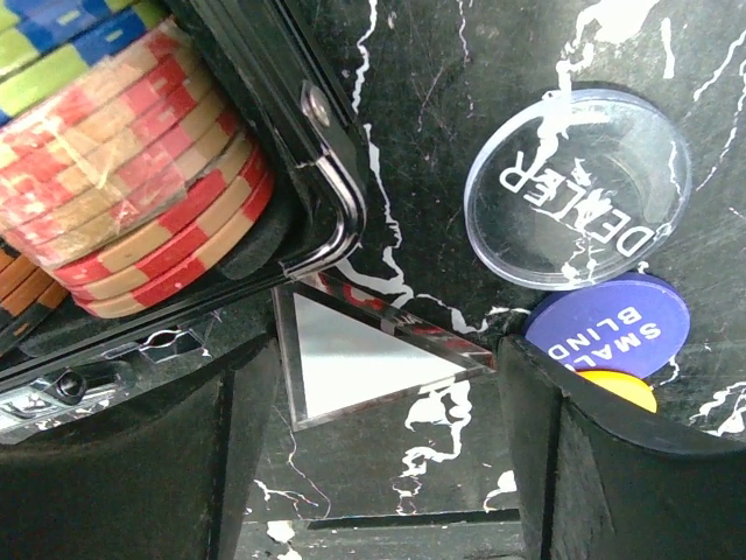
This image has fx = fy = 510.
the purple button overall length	1.8 inches
